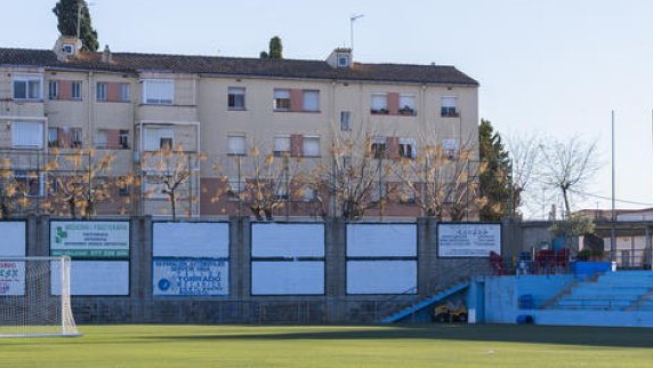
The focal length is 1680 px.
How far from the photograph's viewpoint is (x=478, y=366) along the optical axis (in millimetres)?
26109

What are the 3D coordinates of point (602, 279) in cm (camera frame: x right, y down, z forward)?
(1031, 357, 6246)

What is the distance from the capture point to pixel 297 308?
2695 inches

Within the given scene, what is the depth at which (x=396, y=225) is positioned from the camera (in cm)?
6973

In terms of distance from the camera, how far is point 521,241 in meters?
72.5

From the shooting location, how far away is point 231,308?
67.6 m

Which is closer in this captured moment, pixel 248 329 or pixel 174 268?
pixel 248 329

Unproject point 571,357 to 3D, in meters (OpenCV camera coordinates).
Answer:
(4.27, 3.02, 29.24)

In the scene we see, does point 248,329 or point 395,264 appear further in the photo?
point 395,264

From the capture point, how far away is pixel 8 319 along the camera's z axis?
62.8 m

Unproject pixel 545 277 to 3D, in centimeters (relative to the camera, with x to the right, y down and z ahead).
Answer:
(841, 359, 6441)

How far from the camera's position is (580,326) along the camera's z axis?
2197 inches

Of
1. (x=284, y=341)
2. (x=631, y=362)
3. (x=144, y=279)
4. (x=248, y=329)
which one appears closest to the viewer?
(x=631, y=362)

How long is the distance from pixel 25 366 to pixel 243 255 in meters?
40.1

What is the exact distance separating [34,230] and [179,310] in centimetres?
647

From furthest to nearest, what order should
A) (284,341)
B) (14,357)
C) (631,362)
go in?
1. (284,341)
2. (14,357)
3. (631,362)

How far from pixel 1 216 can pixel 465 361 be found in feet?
136

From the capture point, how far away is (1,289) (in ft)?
210

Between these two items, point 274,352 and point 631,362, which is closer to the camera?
point 631,362

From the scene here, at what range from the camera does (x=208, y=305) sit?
221 feet

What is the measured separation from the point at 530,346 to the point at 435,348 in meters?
1.97

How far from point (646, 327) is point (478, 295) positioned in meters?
14.4

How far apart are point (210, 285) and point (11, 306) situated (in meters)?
8.11
